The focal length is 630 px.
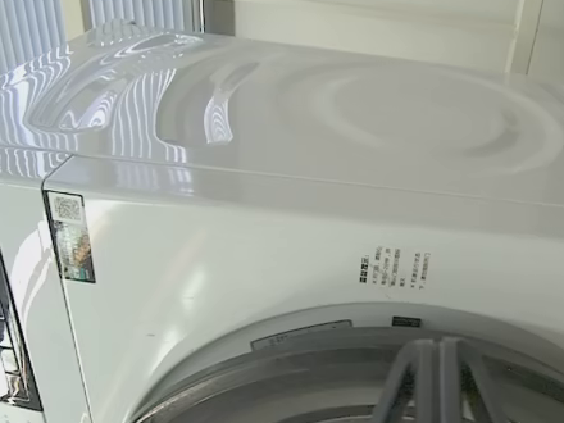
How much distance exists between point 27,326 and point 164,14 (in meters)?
0.943

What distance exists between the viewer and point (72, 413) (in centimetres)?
52.9

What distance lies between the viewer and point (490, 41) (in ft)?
3.876

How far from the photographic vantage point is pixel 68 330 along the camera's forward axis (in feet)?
1.604

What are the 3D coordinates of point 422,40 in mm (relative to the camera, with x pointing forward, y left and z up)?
(1214, -269, 331)

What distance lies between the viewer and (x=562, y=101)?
0.635m

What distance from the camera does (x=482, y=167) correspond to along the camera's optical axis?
472mm

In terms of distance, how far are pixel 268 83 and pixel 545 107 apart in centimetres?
28.0

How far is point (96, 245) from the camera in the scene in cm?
45.0

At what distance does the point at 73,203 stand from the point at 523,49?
0.900 metres

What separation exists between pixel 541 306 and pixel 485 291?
4.3 centimetres

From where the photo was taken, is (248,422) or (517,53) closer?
(248,422)

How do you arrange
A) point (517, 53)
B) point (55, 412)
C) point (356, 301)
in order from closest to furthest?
point (356, 301) < point (55, 412) < point (517, 53)

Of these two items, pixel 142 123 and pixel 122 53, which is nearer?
pixel 142 123

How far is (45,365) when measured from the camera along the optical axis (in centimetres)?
51.1

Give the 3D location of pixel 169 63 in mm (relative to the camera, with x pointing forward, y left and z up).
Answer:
(688, 110, 149)

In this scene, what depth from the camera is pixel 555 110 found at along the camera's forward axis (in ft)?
1.967

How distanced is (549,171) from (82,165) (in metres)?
0.339

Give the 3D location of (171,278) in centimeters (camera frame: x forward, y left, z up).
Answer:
(45.1, 7.4, -4.7)

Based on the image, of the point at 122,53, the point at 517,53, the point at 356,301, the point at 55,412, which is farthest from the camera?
the point at 517,53

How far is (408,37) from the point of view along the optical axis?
122.0cm

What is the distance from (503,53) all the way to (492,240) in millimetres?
894
